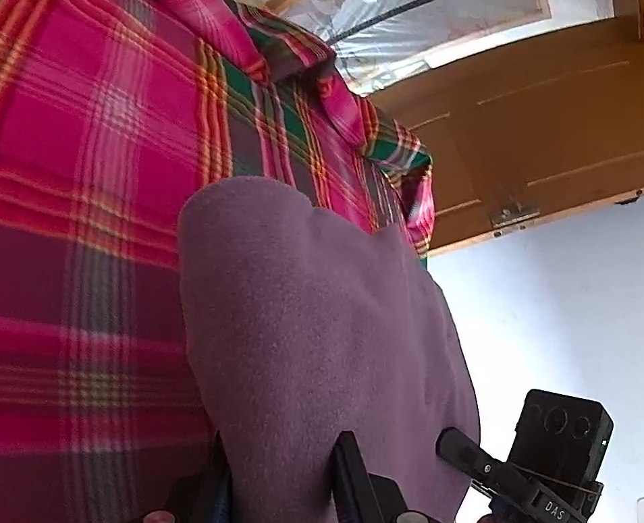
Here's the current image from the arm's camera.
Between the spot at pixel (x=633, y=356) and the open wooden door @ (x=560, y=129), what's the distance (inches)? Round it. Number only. 31
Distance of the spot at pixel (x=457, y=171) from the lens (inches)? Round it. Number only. 52
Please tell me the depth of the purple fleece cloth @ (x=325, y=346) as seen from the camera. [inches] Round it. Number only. 5
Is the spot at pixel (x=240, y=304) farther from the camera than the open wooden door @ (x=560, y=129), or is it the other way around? open wooden door @ (x=560, y=129)
